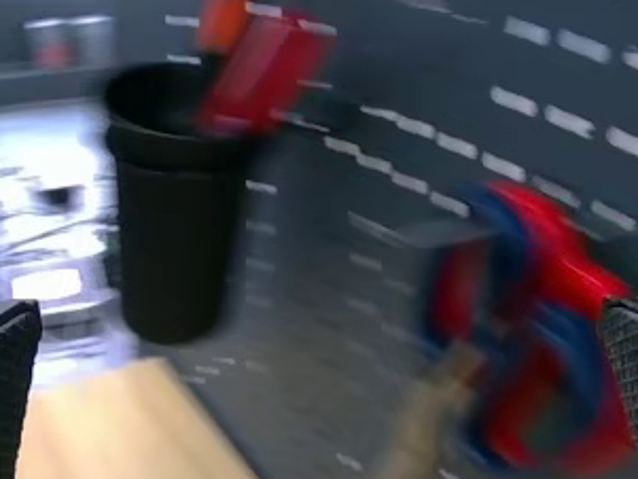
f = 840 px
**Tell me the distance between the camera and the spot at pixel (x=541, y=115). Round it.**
approximately 26cm

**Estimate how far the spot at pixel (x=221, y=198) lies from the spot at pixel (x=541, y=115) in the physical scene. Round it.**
approximately 13cm

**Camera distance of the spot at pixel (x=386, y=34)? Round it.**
approximately 32cm

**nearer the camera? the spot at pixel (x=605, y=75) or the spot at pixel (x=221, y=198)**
the spot at pixel (x=605, y=75)

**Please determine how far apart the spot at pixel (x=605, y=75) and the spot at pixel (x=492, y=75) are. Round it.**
approximately 4cm

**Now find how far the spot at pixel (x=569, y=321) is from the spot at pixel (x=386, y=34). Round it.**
approximately 14cm

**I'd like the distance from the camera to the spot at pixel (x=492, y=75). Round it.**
approximately 28cm

